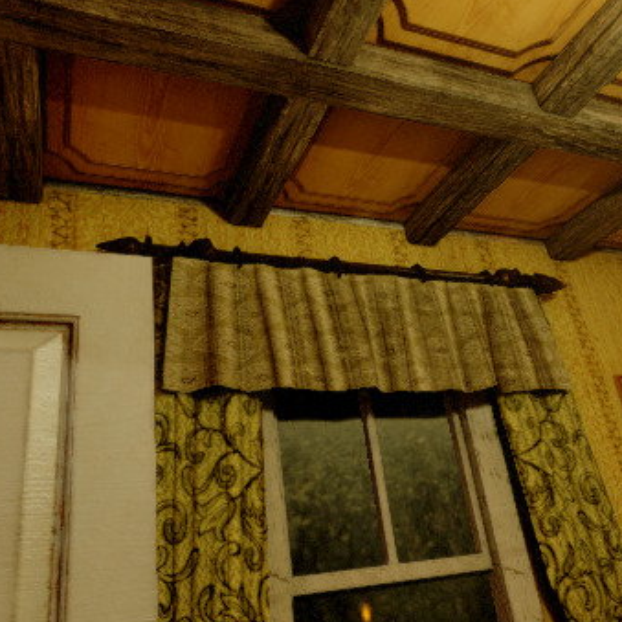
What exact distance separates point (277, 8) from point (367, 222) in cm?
118

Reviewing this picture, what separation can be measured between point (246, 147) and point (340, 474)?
1268 millimetres

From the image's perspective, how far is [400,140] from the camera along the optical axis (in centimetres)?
223

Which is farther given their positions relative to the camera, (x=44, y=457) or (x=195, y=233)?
(x=195, y=233)

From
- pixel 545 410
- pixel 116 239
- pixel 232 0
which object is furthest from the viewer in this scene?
pixel 545 410

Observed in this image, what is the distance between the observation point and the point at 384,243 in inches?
105

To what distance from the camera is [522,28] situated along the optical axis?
5.98 ft

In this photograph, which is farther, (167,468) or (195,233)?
(195,233)

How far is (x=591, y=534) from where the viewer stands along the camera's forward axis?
229cm

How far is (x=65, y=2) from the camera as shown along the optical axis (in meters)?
1.43

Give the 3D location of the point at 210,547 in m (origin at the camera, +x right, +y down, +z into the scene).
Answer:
(-0.31, 0.71, 1.75)

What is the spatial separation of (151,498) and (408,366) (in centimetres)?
137

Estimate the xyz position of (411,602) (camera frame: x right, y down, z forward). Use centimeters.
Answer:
(36, 105, 212)

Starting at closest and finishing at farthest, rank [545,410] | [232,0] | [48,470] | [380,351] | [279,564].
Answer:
1. [48,470]
2. [232,0]
3. [279,564]
4. [380,351]
5. [545,410]

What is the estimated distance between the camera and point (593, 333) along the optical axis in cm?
294

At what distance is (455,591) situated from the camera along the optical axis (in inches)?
86.5

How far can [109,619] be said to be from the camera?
934mm

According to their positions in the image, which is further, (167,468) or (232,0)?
(167,468)

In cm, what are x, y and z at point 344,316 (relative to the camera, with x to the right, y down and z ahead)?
(12, 2, 220)

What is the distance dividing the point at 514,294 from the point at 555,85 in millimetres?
951

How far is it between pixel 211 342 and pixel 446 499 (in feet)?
3.82

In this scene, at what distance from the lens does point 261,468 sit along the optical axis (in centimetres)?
192

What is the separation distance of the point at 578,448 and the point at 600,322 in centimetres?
86
